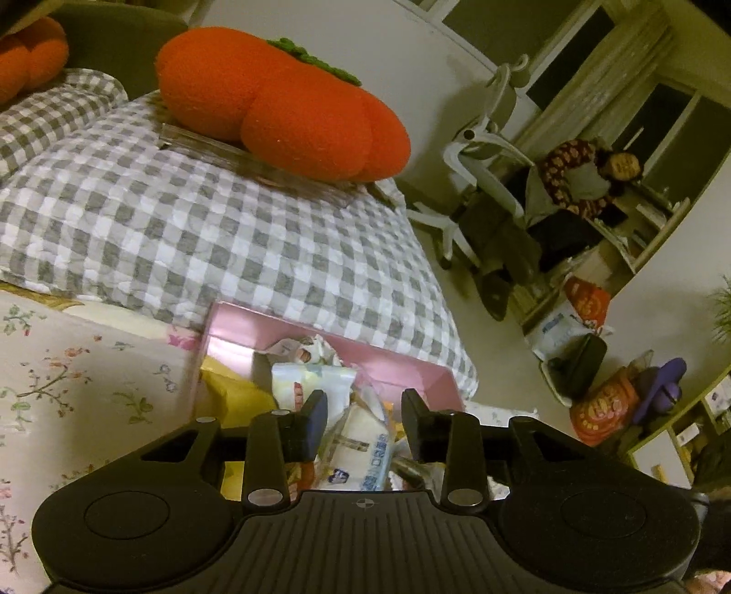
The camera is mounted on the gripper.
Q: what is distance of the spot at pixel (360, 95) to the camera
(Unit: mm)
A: 352
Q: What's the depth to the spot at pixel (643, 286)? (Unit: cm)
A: 137.3
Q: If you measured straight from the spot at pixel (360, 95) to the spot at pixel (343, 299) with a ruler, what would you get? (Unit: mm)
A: 255
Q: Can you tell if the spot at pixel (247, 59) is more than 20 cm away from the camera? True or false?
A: true
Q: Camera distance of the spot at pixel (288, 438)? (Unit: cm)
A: 9.7
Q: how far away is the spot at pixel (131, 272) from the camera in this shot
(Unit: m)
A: 0.218
